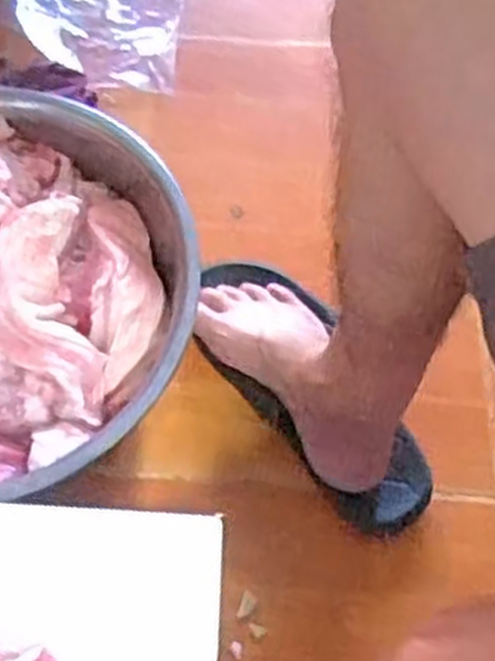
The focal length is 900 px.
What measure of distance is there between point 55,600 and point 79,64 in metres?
0.604

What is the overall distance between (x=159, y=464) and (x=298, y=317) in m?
0.173

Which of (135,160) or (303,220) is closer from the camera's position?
(135,160)

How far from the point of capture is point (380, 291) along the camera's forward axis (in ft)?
1.760

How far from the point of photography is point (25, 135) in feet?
2.583

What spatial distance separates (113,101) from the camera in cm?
91.0

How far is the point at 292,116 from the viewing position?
95.0cm

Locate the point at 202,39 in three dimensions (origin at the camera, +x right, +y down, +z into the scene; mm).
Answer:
(-50, -323, 966)

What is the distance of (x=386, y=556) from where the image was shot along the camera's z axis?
772 mm

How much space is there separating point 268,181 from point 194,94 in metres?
0.133

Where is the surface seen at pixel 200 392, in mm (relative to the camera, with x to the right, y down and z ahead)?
(-42, 54, 807)

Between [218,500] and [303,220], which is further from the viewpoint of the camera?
[303,220]

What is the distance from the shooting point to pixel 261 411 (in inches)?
30.80

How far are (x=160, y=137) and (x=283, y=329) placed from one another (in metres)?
0.270

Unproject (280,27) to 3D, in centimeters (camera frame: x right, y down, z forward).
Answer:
(3.8, -34.2, 98.2)

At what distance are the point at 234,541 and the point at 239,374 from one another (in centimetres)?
13.7

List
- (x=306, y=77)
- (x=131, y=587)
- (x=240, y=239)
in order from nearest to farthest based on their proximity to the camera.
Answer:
(x=131, y=587)
(x=240, y=239)
(x=306, y=77)

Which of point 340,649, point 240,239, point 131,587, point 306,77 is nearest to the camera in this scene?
point 131,587

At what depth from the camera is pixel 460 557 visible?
2.538 feet

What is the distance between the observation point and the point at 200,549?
49.6cm

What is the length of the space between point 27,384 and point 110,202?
0.593 feet

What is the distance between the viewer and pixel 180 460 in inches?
30.71
